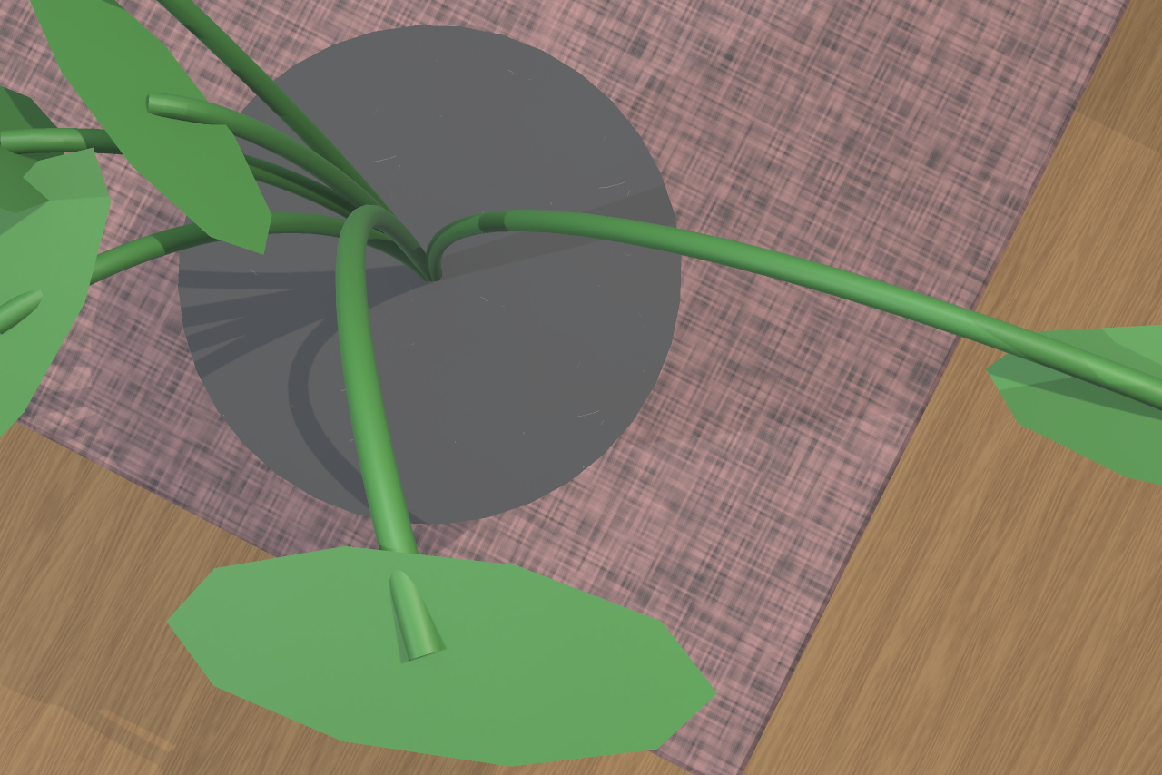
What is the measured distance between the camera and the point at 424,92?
1.579ft

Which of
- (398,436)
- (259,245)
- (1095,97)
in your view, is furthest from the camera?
(1095,97)

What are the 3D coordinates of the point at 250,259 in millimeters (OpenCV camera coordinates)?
(-87, -34, 478)

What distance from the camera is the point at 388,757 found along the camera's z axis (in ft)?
3.893

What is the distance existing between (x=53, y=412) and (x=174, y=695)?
2.077 feet

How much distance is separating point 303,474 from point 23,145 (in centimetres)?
19.1

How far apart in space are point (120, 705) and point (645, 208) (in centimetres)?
82.0

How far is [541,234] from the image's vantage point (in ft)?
1.569

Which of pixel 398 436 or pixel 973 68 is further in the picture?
pixel 973 68

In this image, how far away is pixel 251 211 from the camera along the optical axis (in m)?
0.294

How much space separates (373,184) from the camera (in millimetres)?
479

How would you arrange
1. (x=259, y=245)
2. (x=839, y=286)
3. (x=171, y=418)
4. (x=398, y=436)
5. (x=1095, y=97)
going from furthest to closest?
(x=1095, y=97)
(x=171, y=418)
(x=398, y=436)
(x=259, y=245)
(x=839, y=286)

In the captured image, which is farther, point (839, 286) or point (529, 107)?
point (529, 107)

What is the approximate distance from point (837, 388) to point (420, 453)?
17.5 centimetres

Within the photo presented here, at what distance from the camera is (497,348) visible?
0.476 m

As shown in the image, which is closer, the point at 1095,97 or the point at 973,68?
the point at 973,68

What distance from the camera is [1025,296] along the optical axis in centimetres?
120.9

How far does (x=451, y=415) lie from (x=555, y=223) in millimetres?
171

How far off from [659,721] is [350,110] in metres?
0.322

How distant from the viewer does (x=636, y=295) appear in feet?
1.565

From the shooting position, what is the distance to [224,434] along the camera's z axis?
0.594 metres

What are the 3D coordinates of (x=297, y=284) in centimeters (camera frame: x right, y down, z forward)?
(-7.5, -2.7, 47.7)

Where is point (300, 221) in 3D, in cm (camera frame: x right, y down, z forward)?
(-5.3, -3.1, 34.3)
